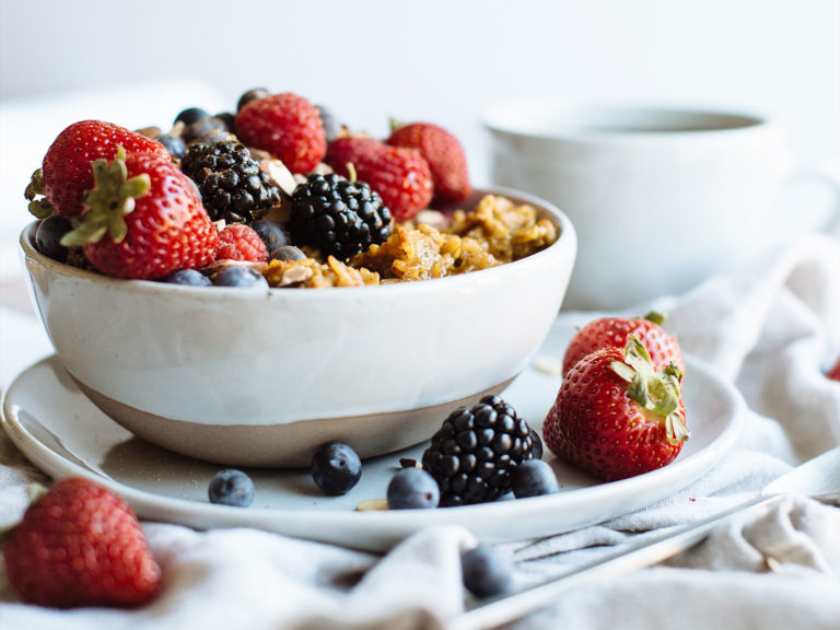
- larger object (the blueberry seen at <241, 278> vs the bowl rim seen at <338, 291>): the bowl rim
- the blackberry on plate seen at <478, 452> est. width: 0.024 m
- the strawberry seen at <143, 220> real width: 0.032 m
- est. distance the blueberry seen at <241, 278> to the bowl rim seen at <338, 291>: 0.026 m
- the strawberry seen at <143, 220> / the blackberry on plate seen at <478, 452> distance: 0.106 m
